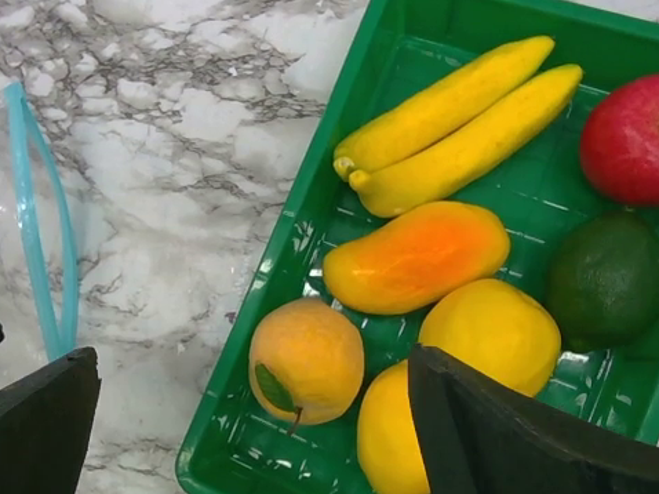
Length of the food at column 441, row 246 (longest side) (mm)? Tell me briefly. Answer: Maybe 113 mm.
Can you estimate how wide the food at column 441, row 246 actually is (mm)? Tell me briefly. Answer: Probably around 57 mm.
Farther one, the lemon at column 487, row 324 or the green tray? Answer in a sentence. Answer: The green tray, it's more distant.
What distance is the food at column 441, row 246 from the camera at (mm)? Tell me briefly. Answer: 330 mm or so.
